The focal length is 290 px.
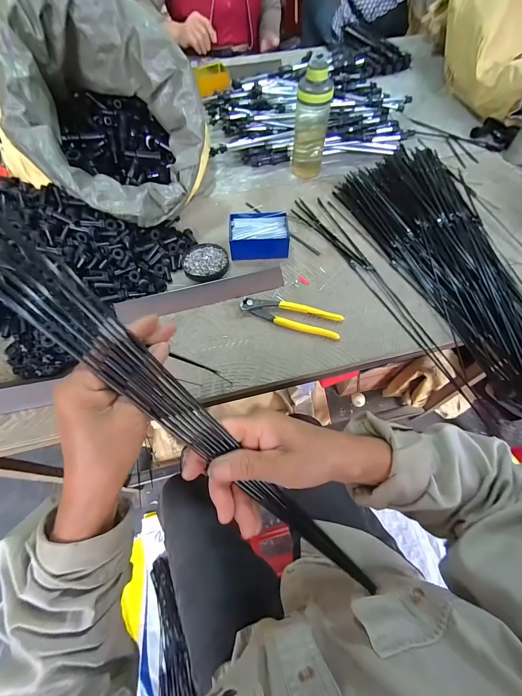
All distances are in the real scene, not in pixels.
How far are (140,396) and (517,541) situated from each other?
308 millimetres

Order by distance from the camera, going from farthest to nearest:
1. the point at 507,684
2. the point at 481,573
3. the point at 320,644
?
1. the point at 320,644
2. the point at 481,573
3. the point at 507,684

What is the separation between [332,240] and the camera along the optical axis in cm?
57.6

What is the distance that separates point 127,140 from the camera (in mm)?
576

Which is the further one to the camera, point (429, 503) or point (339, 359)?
point (339, 359)

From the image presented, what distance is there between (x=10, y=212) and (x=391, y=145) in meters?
0.86

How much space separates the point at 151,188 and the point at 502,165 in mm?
842

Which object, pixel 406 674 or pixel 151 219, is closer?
pixel 406 674

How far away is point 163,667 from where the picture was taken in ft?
2.80

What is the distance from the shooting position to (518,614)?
0.20 m

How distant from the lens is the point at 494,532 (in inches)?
9.58

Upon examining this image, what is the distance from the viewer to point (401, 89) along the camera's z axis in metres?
0.97

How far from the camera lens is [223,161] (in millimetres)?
743

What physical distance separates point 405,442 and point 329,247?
1.368ft

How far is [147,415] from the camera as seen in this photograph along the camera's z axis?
8.12 inches

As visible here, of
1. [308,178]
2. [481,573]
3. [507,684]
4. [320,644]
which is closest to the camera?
[507,684]

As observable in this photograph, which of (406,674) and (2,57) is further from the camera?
(2,57)

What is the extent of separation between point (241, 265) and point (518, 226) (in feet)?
1.93

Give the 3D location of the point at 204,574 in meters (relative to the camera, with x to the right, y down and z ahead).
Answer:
(-0.097, 0.390, 0.499)

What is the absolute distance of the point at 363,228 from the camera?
1.927 feet

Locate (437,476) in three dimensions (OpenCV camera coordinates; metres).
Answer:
(0.158, 0.114, 0.259)

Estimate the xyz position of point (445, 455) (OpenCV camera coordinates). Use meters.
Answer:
(0.168, 0.097, 0.263)

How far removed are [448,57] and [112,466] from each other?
4.656 feet
